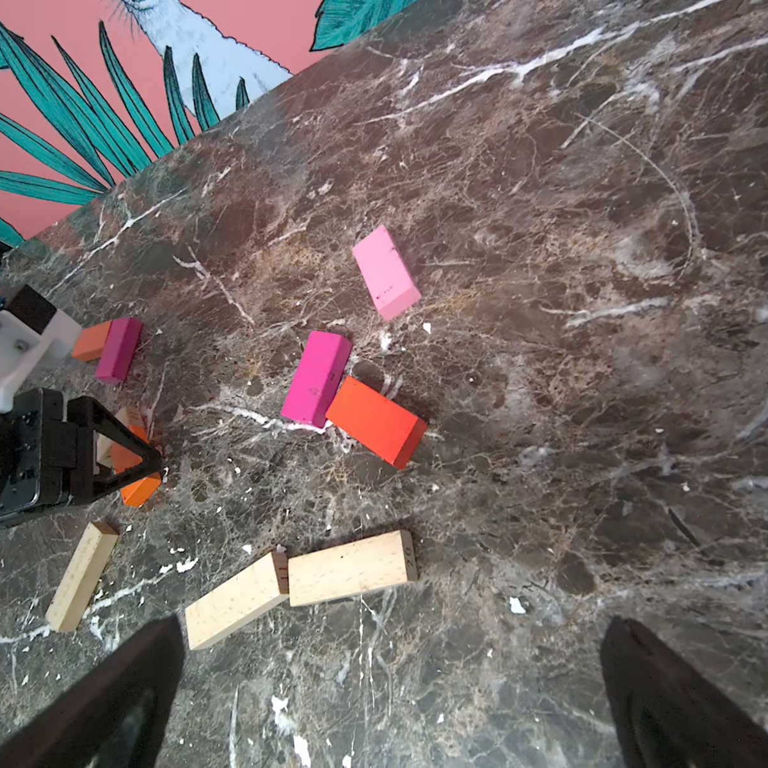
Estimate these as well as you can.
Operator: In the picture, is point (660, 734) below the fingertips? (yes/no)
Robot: yes
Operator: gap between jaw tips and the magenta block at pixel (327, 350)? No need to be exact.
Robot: 9 in
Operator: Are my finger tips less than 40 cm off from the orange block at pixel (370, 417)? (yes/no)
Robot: yes
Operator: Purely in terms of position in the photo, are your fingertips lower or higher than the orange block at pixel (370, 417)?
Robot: lower
